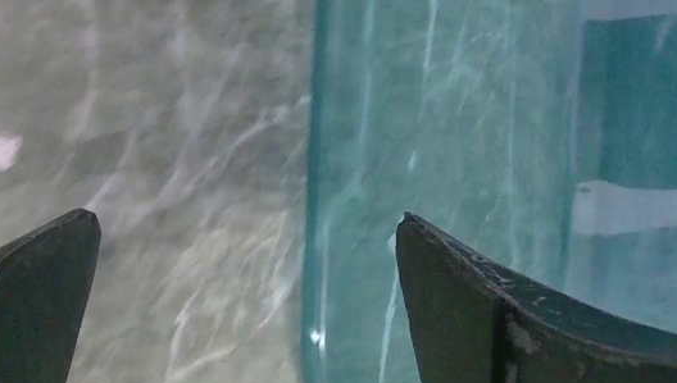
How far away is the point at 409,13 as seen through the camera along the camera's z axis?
0.872 ft

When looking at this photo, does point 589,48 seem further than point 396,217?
Yes

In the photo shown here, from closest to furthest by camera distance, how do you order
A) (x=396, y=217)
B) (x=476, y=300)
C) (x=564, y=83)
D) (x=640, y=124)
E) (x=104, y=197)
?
(x=476, y=300), (x=104, y=197), (x=396, y=217), (x=564, y=83), (x=640, y=124)

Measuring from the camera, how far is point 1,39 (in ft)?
0.52

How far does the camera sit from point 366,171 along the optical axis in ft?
0.84

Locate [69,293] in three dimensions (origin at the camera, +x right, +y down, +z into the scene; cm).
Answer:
(-6.3, 2.4, 12.3)

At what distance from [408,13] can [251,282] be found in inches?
5.72

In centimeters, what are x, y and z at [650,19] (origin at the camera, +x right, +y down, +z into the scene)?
(20.3, -11.3, 38.3)

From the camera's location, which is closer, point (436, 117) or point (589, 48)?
point (436, 117)

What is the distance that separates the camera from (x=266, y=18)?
217 millimetres

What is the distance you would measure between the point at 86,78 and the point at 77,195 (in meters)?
0.04

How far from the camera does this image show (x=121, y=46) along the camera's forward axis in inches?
7.18

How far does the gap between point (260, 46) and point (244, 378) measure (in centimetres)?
13.5

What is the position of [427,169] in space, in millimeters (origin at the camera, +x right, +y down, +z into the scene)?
(43, -11, 283)

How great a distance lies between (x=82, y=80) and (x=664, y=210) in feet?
1.19

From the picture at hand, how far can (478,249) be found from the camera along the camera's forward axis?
1.024ft

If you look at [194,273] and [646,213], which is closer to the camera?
[194,273]

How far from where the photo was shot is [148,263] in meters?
0.20

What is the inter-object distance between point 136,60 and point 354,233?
4.87 inches

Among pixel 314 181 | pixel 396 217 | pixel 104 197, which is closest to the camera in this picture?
pixel 104 197

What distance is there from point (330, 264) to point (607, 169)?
0.756 ft

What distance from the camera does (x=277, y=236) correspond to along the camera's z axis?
0.23 metres

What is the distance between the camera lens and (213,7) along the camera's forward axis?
0.20 metres
